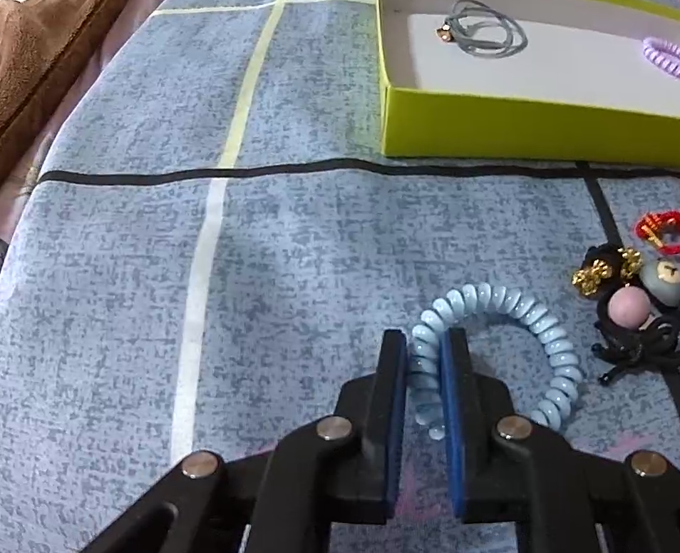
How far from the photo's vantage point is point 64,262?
5.79 inches

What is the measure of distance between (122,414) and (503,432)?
0.11 metres

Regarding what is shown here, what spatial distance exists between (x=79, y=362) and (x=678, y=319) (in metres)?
0.21

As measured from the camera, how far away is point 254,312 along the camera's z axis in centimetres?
13.9

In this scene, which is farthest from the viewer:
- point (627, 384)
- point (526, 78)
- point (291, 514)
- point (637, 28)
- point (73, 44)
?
point (73, 44)

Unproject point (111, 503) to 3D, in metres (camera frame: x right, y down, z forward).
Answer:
(-0.071, 0.068, 0.106)

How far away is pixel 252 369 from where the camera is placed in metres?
0.13

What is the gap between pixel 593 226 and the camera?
15.1cm

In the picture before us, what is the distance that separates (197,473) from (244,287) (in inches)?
3.14

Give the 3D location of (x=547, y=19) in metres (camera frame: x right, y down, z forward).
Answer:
(0.136, -0.175, 0.236)

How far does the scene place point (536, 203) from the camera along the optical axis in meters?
0.16

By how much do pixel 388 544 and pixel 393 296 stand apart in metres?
0.08

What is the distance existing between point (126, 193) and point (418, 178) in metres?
0.12

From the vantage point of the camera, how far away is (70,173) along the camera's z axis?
0.564ft

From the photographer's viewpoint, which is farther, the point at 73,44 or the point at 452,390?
the point at 73,44

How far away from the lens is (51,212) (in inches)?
6.26

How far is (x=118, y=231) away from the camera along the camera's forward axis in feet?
0.51

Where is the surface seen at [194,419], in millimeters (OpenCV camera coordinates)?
(-44, 42, 120)

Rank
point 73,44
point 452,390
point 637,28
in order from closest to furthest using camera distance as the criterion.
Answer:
point 452,390 → point 637,28 → point 73,44

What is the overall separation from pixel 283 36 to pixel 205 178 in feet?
0.39

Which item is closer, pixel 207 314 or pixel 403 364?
pixel 403 364

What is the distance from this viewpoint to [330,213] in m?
0.16

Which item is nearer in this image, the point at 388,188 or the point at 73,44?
the point at 388,188
